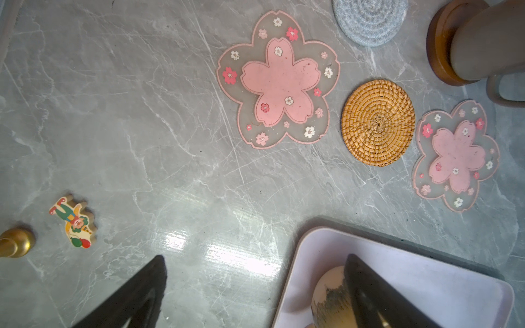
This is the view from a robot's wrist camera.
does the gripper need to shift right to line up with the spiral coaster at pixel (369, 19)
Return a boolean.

true

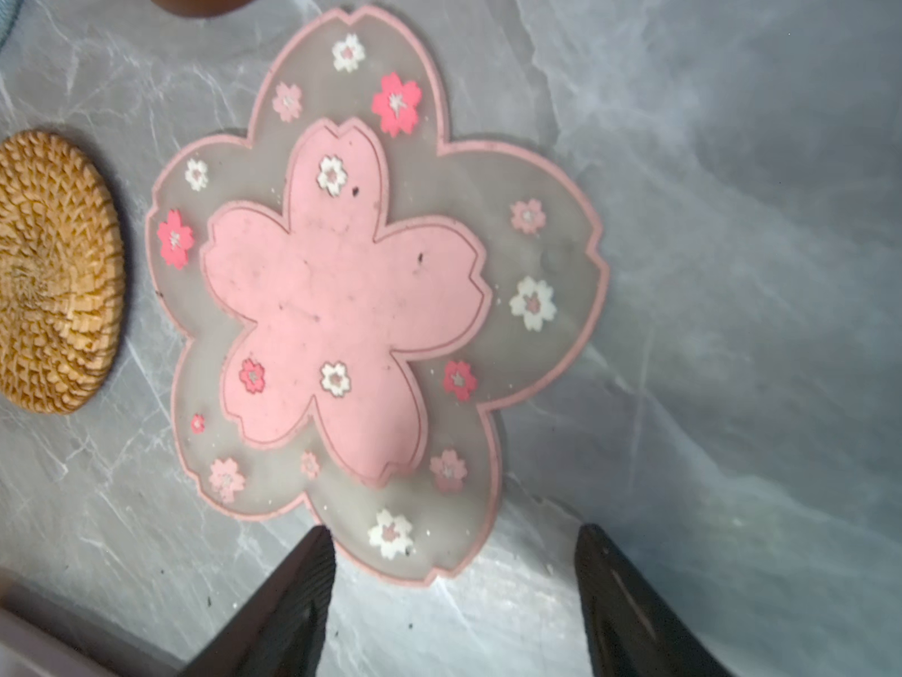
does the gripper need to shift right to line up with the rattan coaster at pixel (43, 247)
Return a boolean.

false

